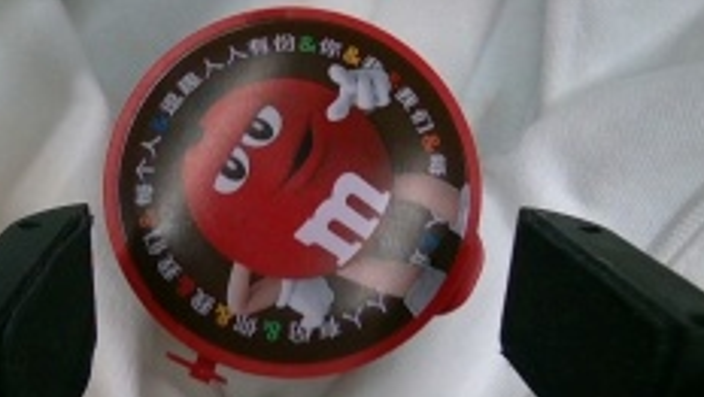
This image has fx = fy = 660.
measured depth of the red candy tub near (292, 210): 10.8 cm.
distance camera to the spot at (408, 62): 11.9 cm.
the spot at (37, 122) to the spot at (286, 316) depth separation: 5.3 cm.
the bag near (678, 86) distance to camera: 15.7 cm.
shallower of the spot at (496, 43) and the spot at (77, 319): The spot at (77, 319).
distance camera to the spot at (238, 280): 10.5 cm.
